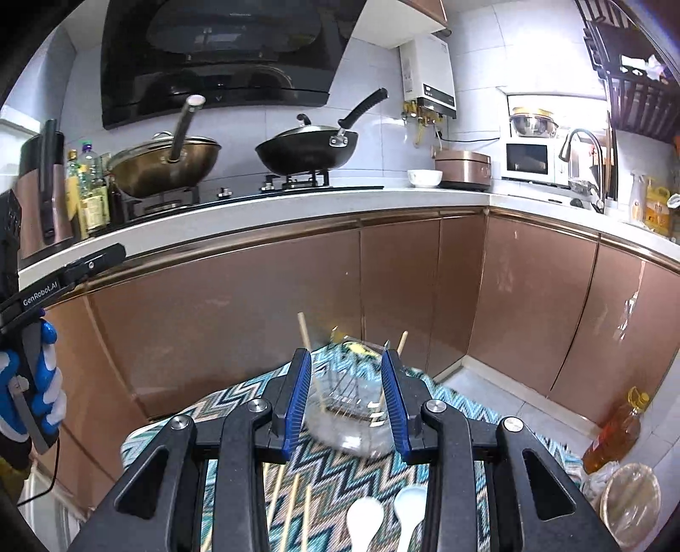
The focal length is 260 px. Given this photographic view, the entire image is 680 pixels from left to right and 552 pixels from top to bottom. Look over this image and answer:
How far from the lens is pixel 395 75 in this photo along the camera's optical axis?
1.061 metres

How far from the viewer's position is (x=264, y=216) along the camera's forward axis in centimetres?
42.7

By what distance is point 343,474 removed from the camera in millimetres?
303

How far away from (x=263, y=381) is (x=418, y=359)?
0.571m

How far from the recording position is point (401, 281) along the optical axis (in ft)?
2.254

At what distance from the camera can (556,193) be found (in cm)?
94.9

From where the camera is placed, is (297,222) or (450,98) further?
(450,98)

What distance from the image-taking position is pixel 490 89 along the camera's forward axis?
1.022 m

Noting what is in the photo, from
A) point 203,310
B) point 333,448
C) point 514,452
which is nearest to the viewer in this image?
point 514,452

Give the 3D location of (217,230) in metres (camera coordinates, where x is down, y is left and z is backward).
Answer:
(-0.098, 0.211, -0.389)

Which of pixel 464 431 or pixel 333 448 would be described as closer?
pixel 464 431

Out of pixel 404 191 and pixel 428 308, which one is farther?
pixel 428 308

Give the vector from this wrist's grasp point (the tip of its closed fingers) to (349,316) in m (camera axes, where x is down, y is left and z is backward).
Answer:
(0.027, -0.008, -0.491)

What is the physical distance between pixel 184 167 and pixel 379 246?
0.505 meters

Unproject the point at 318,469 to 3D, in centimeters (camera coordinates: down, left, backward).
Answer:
(25.8, 3.9, -31.0)

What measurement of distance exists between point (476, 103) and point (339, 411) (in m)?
1.713

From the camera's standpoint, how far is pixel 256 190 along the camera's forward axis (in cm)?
93.3

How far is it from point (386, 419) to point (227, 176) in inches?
37.34

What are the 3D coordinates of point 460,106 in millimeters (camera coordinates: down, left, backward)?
(-1131, -709, -1213)

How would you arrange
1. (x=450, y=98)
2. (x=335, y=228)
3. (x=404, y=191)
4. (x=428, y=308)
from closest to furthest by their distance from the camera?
1. (x=335, y=228)
2. (x=404, y=191)
3. (x=428, y=308)
4. (x=450, y=98)

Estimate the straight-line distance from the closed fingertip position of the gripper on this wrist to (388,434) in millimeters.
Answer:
242

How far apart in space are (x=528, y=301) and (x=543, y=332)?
131 millimetres

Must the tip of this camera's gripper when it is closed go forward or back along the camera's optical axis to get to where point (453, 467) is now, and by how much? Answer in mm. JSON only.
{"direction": "back", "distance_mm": 76}

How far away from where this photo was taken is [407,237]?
0.649m

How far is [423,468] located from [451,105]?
1644 millimetres

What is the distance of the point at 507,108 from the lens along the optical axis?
1009 millimetres

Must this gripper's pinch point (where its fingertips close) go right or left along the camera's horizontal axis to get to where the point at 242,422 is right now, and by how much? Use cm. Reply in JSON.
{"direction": "left", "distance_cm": 3.4}
